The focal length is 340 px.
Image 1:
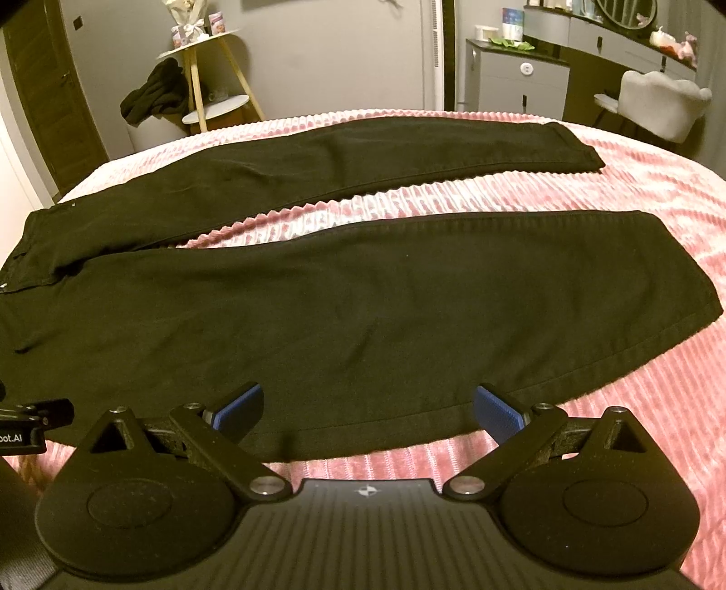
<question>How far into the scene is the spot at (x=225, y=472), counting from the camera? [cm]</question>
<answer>around 6.0 cm</answer>
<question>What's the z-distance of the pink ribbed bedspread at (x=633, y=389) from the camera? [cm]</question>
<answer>around 19.5 cm</answer>
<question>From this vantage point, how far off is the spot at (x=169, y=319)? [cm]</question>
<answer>around 24.8 cm</answer>
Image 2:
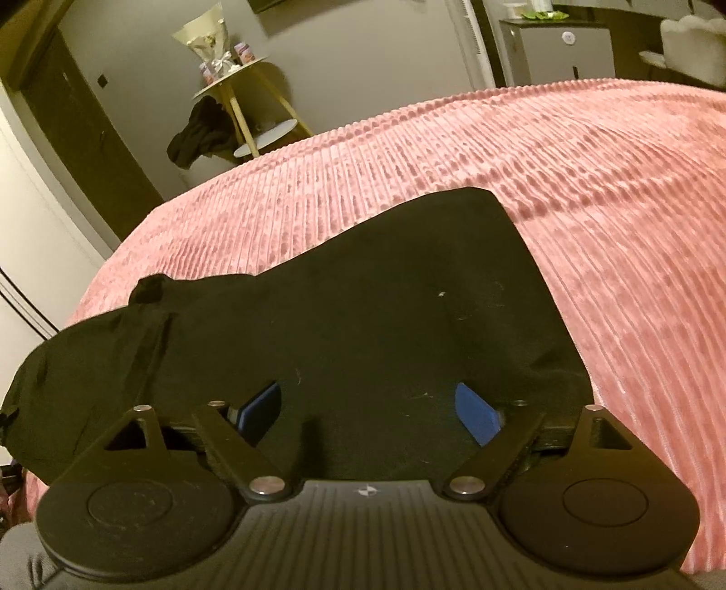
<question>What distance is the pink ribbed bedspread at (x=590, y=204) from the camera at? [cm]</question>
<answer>around 21.4 cm</answer>
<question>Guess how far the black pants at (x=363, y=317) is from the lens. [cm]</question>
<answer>around 19.4 cm</answer>
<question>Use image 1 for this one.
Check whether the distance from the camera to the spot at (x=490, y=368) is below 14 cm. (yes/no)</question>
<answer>no</answer>
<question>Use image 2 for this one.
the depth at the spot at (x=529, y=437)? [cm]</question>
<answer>around 7.1 cm</answer>
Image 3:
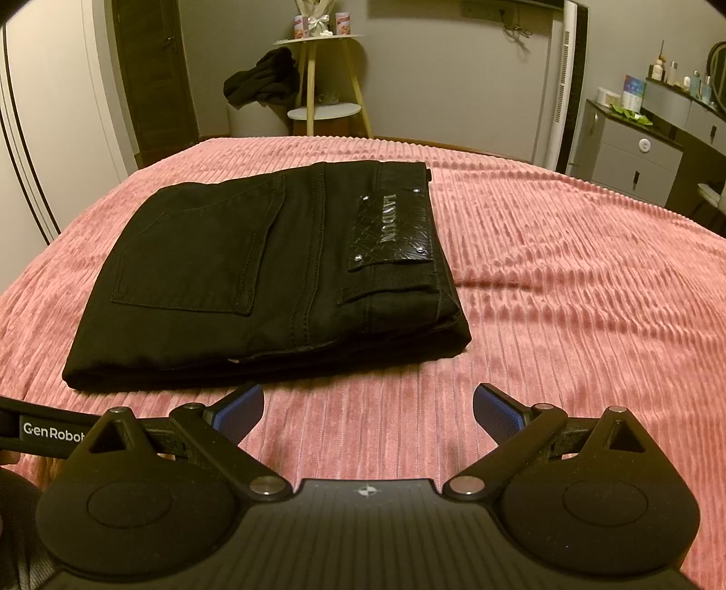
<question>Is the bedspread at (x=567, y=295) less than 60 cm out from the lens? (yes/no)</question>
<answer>yes</answer>
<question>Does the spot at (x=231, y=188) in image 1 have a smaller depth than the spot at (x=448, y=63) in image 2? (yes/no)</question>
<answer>yes</answer>
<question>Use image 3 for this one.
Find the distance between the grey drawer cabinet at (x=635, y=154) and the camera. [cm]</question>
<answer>around 94.6 cm</answer>
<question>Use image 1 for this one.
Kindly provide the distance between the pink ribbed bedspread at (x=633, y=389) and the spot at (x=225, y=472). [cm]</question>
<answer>around 27.1 cm</answer>
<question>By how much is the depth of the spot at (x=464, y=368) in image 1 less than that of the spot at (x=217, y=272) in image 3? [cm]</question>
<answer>3.3 cm</answer>
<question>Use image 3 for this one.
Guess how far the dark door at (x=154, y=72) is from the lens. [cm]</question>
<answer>around 163.1 cm</answer>
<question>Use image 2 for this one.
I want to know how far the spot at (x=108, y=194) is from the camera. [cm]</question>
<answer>around 195.5 cm</answer>
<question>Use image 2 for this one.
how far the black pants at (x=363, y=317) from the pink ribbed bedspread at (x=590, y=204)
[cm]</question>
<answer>around 19.7 cm</answer>
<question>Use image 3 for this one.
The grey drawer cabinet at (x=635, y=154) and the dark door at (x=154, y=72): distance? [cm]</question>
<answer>around 293.8 cm</answer>
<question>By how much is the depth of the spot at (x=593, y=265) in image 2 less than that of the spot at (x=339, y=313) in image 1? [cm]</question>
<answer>5.5 cm</answer>
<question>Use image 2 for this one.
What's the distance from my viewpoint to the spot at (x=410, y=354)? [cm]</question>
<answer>around 16.9 cm</answer>
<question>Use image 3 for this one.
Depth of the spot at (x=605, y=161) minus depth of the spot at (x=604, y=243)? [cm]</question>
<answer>around 71.1 cm</answer>
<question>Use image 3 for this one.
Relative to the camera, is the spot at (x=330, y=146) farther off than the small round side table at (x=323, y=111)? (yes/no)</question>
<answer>no</answer>
